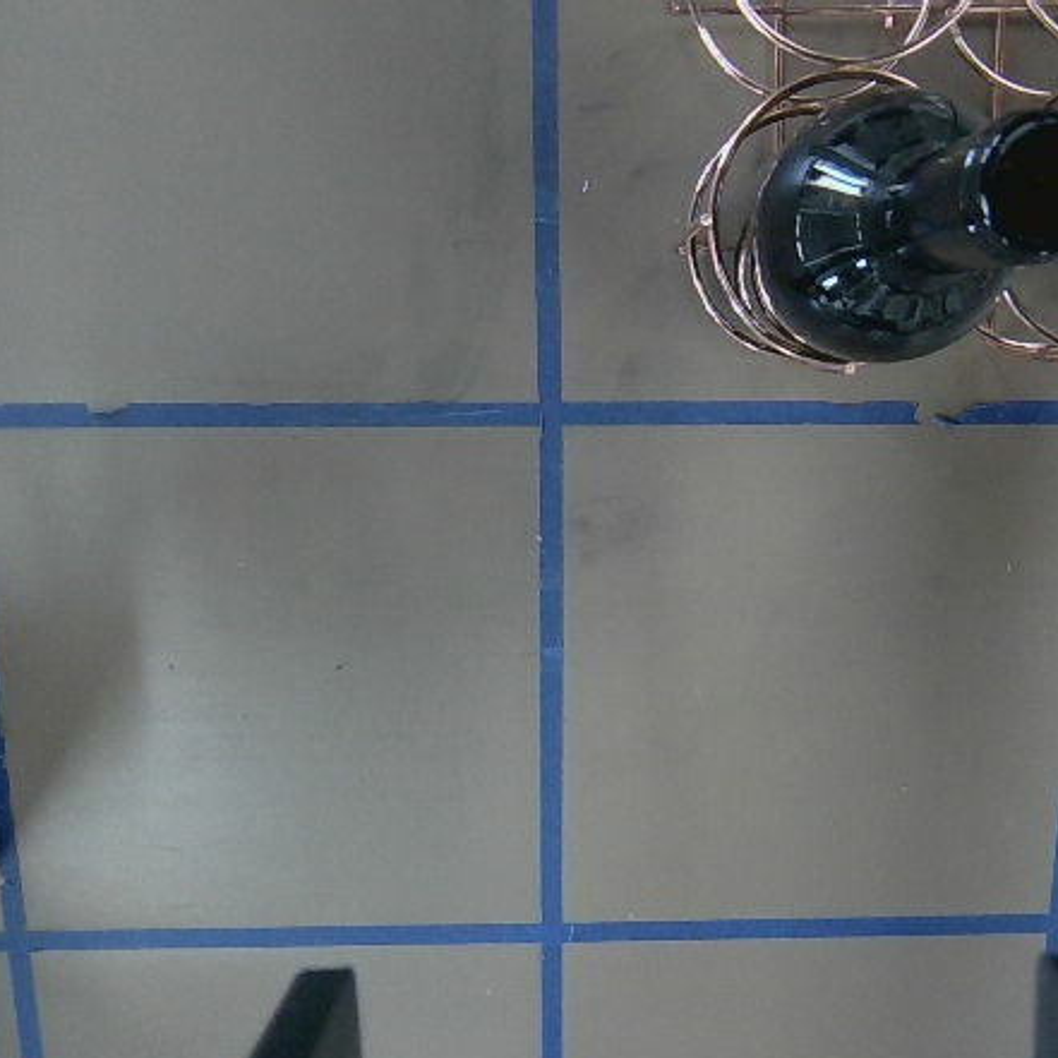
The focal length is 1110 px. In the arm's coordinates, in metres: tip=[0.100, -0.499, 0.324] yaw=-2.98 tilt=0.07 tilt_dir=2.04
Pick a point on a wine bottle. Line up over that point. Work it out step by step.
Wine bottle: pixel (898, 214)
Going straight down, the gripper lands at: (620, 589)
Error right in the picture ≈ 0.060 m
Error up in the picture ≈ 0.124 m
Picture right, in the arm's axes = (cos(yaw), sin(yaw)) = (cos(-2.98), sin(-2.98)) = (-0.987, -0.161)
Picture up, in the arm's axes = (-sin(yaw), cos(yaw)) = (0.161, -0.987)
Move = error right × picture right + error up × picture up = 0.060 × (-0.987, -0.161) + 0.124 × (0.161, -0.987) = (-0.039, -0.132) m
New position = tip + move = (0.100, -0.499) + (-0.039, -0.132) = (0.061, -0.631) m
Distance to move = √((-0.039)² + (-0.132)²) = 0.138 m
Lined up already (within 0.02 m)? 0.138 ≥ 0.02, so no
